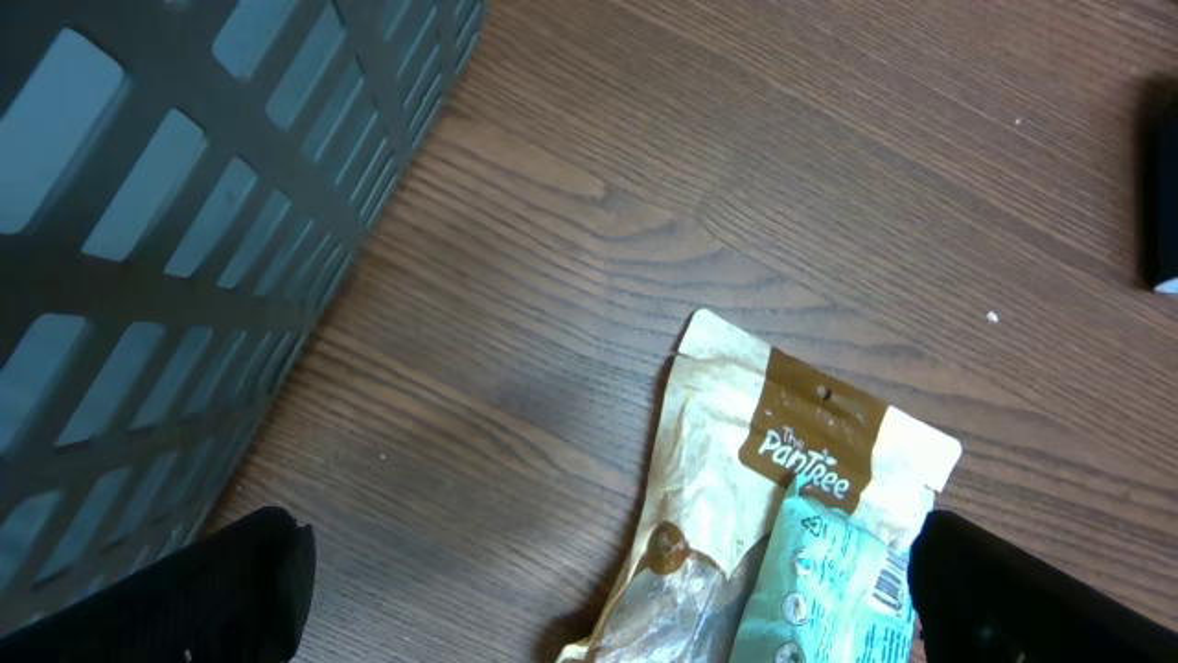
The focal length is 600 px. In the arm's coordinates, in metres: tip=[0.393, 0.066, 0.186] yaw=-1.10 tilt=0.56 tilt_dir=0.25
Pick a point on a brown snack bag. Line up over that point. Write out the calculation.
Brown snack bag: pixel (762, 422)
Spot straight below the gripper: (535, 438)
Error right in the image ≈ 0.106 m
Error up in the image ≈ 0.009 m
Image right, in the arm's axes = (cos(yaw), sin(yaw)) = (cos(-1.10), sin(-1.10)) = (0.454, -0.891)
Image up, in the arm's axes = (-sin(yaw), cos(yaw)) = (0.891, 0.454)
Move = error right × image right + error up × image up = 0.106 × (0.454, -0.891) + 0.009 × (0.891, 0.454) = (0.056, -0.090) m
New position = tip + move = (0.393, 0.066) + (0.056, -0.090) = (0.449, -0.024) m
Length of the move = √(0.056² + (-0.090)²) = 0.106 m
Lined up to begin with (within 0.02 m)? 0.106 ≥ 0.02, so no
